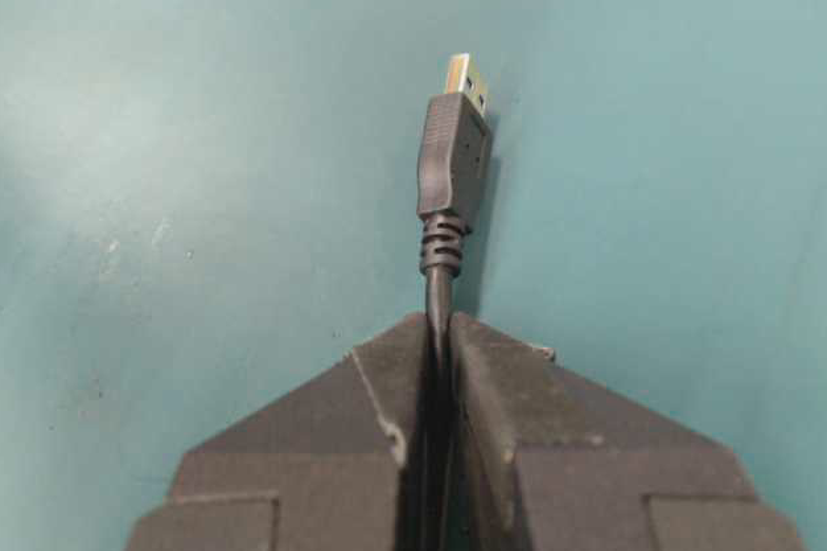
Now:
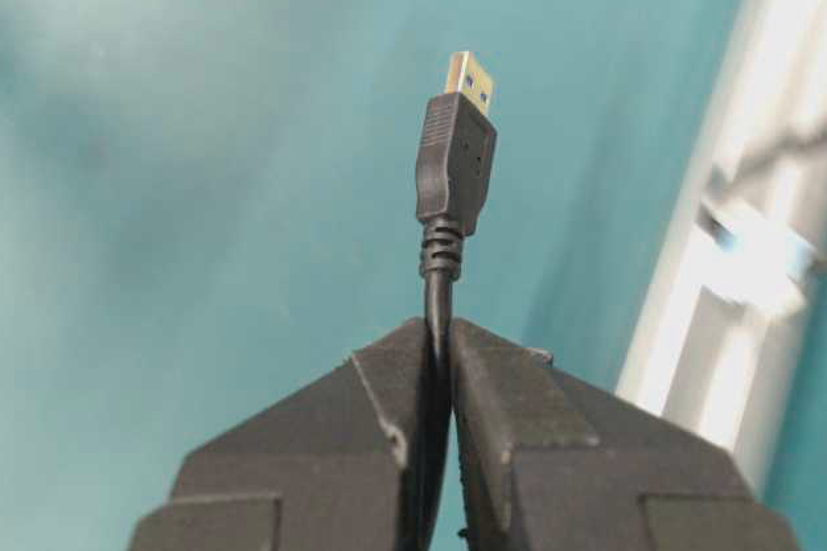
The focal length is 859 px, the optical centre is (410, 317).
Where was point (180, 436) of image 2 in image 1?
out of view
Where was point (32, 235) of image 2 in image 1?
out of view
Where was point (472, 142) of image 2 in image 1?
moved
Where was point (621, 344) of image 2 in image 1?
out of view
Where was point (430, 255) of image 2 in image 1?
moved
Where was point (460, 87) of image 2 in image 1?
moved
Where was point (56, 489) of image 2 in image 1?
out of view
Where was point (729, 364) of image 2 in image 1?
out of view
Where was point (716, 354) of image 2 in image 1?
out of view
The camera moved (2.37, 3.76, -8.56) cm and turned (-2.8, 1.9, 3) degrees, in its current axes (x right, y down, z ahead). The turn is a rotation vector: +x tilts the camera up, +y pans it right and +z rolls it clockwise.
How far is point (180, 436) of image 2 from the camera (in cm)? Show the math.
In image 1: out of view, so can't triangulate
Depth ≈ 20.6 cm
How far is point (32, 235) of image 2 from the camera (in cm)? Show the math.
In image 1: out of view, so can't triangulate
Depth ≈ 21.6 cm
